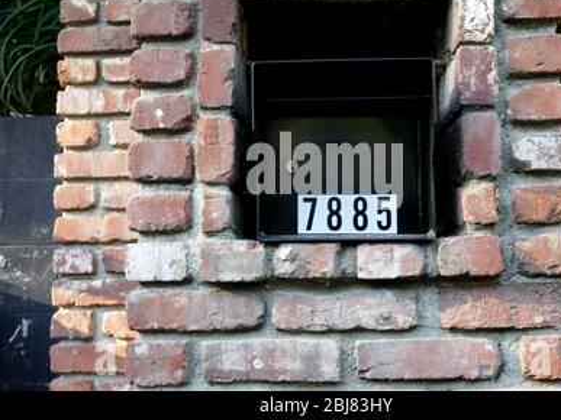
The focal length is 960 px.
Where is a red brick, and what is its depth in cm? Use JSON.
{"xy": [345, 312], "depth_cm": 130.2}
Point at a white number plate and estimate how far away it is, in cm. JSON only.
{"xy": [347, 215], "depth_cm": 137.4}
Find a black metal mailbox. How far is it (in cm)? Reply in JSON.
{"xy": [344, 148], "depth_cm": 144.1}
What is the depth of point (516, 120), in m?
1.319
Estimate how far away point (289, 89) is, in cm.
142.8
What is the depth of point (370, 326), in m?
1.301
